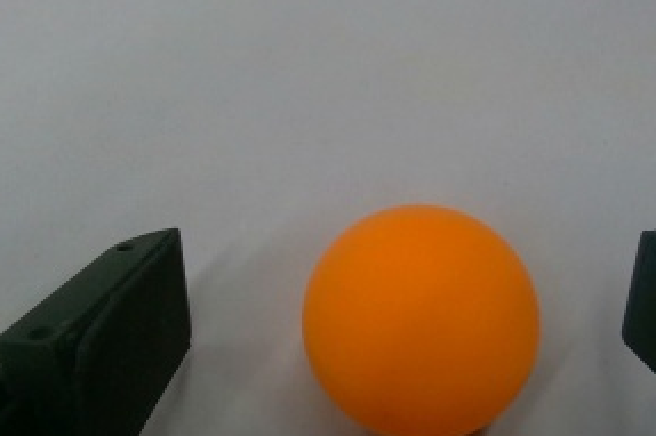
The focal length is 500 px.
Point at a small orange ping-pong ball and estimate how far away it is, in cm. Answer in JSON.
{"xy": [419, 302], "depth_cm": 7.3}
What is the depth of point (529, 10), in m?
0.152
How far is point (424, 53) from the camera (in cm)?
14.0
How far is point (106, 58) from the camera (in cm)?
12.9
